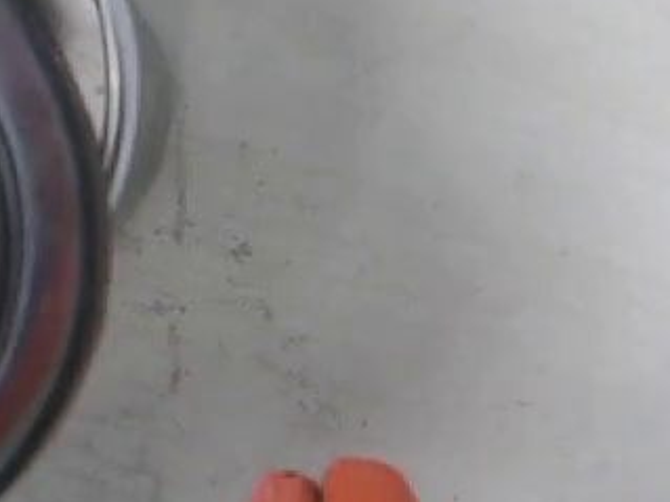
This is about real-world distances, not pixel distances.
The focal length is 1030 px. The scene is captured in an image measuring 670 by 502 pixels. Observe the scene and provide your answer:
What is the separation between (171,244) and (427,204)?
4.7 cm

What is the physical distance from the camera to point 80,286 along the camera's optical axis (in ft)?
0.392

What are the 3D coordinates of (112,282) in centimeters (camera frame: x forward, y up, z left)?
(18.9, -0.6, 4.1)

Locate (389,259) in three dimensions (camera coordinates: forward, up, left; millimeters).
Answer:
(184, -2, -10)

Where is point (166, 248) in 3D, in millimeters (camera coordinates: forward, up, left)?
(188, 0, 31)

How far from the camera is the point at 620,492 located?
0.183m

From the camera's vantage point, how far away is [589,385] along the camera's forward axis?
0.182 meters

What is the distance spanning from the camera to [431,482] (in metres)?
0.186

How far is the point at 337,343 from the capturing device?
0.610 ft

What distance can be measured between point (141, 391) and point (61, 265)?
2.99 inches

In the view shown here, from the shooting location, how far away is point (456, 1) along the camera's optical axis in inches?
7.05

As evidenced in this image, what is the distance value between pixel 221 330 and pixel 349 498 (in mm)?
86

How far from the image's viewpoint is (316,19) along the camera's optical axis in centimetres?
18.2

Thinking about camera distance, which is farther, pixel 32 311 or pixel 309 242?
pixel 309 242

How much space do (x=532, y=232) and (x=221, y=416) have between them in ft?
0.214

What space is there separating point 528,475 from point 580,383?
19 millimetres

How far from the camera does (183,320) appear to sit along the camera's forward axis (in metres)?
0.189

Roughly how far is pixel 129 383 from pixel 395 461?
0.051m

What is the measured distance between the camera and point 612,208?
0.588 feet

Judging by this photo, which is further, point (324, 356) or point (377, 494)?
point (324, 356)
